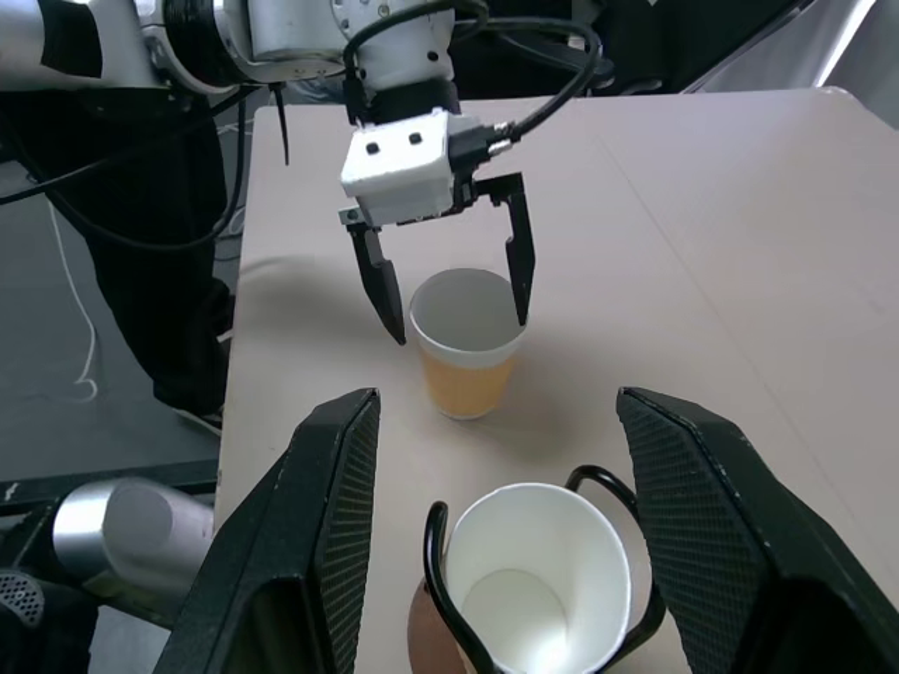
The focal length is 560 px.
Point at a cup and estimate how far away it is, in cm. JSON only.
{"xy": [475, 378], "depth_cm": 34.2}
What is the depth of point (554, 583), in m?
0.290
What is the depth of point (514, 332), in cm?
33.9
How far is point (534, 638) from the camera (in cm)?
28.8
